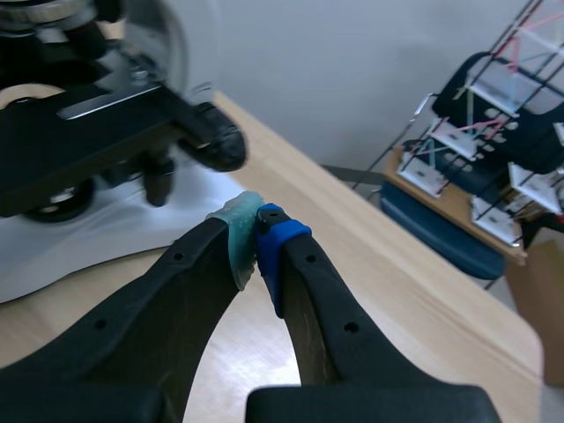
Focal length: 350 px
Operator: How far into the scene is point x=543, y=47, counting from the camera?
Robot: About 35.0 inches.
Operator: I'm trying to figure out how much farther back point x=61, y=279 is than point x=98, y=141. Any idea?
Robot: About 4.7 inches.
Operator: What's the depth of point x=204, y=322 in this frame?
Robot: About 3.8 inches.
